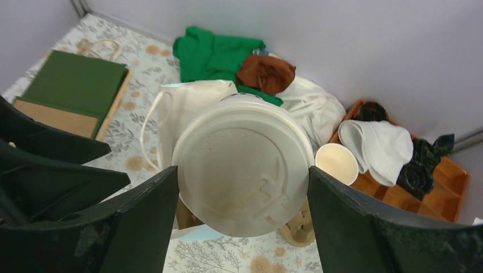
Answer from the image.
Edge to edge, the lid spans 83 millimetres.
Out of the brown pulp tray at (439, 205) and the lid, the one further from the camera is the brown pulp tray.
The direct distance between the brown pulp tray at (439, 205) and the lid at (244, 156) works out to 703 millimetres.
